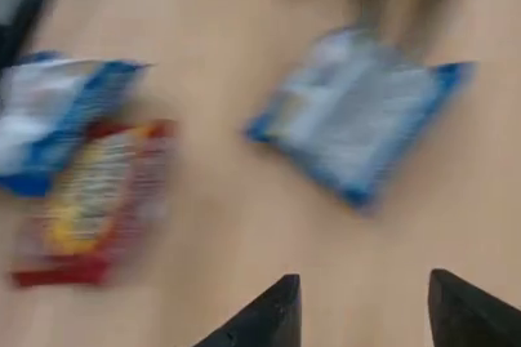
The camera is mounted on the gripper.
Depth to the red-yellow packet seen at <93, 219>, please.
26.1 cm.
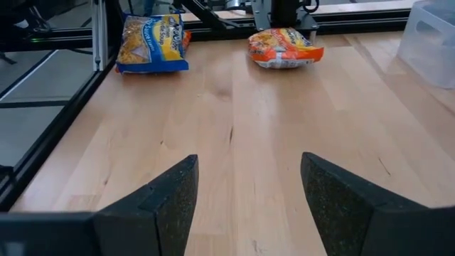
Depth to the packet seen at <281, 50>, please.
37.2 cm.
